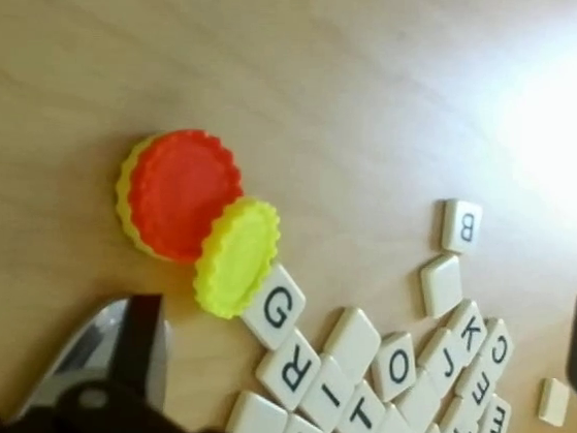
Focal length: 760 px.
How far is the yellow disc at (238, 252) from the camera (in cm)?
19.0
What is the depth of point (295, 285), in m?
0.216
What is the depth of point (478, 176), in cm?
28.5
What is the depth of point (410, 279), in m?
0.260
